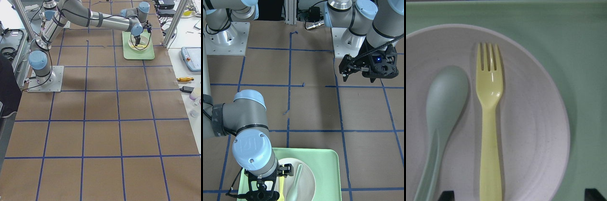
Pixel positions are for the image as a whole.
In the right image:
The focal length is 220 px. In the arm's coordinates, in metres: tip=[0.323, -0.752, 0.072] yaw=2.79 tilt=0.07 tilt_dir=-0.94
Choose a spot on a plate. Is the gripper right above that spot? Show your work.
Plate: pixel (539, 143)
Going straight down, the gripper lands at: (517, 168)
Offset right in the picture ≈ 0.021 m
Offset up in the picture ≈ 0.025 m
Picture right, in the arm's axes = (cos(yaw), sin(yaw)) = (cos(2.79), sin(2.79)) = (-0.939, 0.344)
Picture up, in the arm's axes = (-sin(yaw), cos(yaw)) = (-0.344, -0.939)
Move = offset right · picture right + offset up · picture up = 0.021 · (-0.939, 0.344) + 0.025 · (-0.344, -0.939) = (-0.028, -0.016) m
Target = tip + move = (0.323, -0.752) + (-0.028, -0.016) = (0.295, -0.768) m
Length of the move = √((-0.028)² + (-0.016)²) = 0.032 m
Lined up (within 0.02 m)? 0.032 ≥ 0.02, so no
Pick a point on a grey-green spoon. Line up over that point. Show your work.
Grey-green spoon: pixel (441, 129)
Going straight down, the gripper lands at: (517, 168)
Offset right in the picture ≈ -0.073 m
Offset up in the picture ≈ 0.042 m
Picture right, in the arm's axes = (cos(yaw), sin(yaw)) = (cos(2.79), sin(2.79)) = (-0.939, 0.344)
Picture up, in the arm's axes = (-sin(yaw), cos(yaw)) = (-0.344, -0.939)
Move = offset right · picture right + offset up · picture up = -0.073 · (-0.939, 0.344) + 0.042 · (-0.344, -0.939) = (0.054, -0.065) m
Target = tip + move = (0.323, -0.752) + (0.054, -0.065) = (0.377, -0.817) m
Length of the move = √(0.054² + (-0.065)²) = 0.085 m
Lined up already (within 0.02 m)? 0.085 ≥ 0.02, so no
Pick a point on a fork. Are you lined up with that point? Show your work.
Fork: pixel (491, 143)
Going straight down, the gripper lands at: (517, 168)
Offset right in the picture ≈ -0.026 m
Offset up in the picture ≈ 0.027 m
Picture right, in the arm's axes = (cos(yaw), sin(yaw)) = (cos(2.79), sin(2.79)) = (-0.939, 0.344)
Picture up, in the arm's axes = (-sin(yaw), cos(yaw)) = (-0.344, -0.939)
Move = offset right · picture right + offset up · picture up = -0.026 · (-0.939, 0.344) + 0.027 · (-0.344, -0.939) = (0.015, -0.034) m
Target = tip + move = (0.323, -0.752) + (0.015, -0.034) = (0.338, -0.786) m
Length of the move = √(0.015² + (-0.034)²) = 0.037 m
Lined up (within 0.02 m)? 0.037 ≥ 0.02, so no
